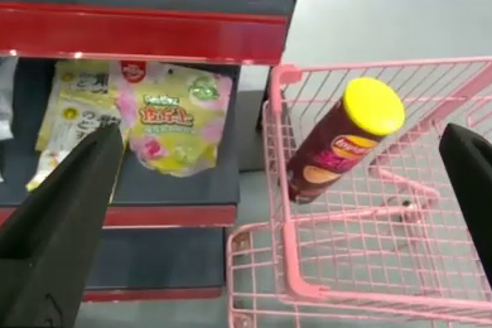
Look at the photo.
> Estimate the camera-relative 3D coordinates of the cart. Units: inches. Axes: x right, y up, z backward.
(11.8, -13.4, -44.6)
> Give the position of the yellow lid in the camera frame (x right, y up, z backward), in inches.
(5.2, 2.1, -17.0)
